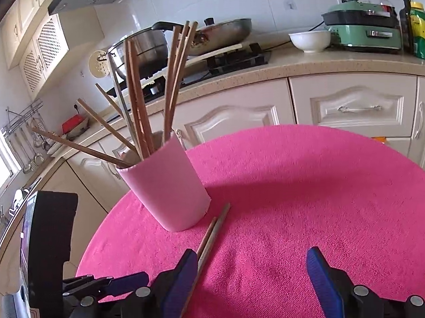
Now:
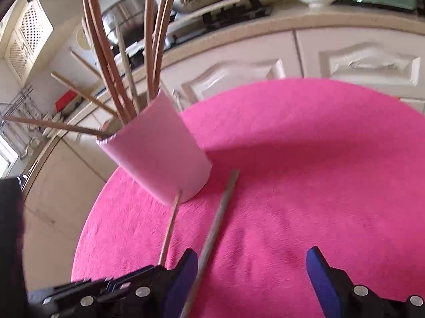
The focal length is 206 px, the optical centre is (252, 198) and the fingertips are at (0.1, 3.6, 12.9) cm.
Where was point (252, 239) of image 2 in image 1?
[242, 259]
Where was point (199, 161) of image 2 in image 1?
[200, 194]
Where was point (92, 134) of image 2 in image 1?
[109, 161]
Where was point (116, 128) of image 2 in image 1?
[133, 159]
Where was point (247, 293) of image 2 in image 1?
[236, 302]
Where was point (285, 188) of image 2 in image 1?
[272, 218]
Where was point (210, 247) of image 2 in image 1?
[204, 266]
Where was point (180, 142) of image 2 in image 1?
[186, 177]
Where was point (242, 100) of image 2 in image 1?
[241, 144]
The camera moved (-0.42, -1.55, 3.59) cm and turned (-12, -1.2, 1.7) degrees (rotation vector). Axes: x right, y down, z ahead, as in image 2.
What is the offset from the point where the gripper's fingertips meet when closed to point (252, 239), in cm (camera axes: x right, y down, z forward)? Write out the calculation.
Same point in image 1: (242, 259)
Lens distortion: too large to triangulate
Depth by eye ≈ 16.5 cm
Right of the camera = (x − centre x) × depth / focal length = (252 − 252) × 16.5 / 206 = 0.0 cm
Down from the camera = (y − centre y) × depth / focal length = (239 − 198) × 16.5 / 206 = 3.3 cm
Offset = (right, down, depth) − fingertips = (0.0, 3.3, 16.5) − (0.1, 3.6, 12.9) = (-0.1, -0.3, 3.6) cm
Between the fingers? no
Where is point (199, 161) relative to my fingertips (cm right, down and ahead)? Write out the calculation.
Same point in image 1: (200, 194)
Lens distortion: small
Without the rotation = (200, 194) rotated by (12, 1.2, -1.7) degrees = (203, 152)
Disparity in y = 152 − 161 = -9 px, too small to triangulate
Depth by eye ≈ 20.2 cm
Right of the camera ≈ -5.4 cm
Down from the camera ≈ -3.8 cm
Offset = (right, down, depth) − fingertips = (-5.4, -3.8, 20.2) − (0.1, 3.6, 12.9) = (-5.5, -7.4, 7.3) cm
Between the fingers? no
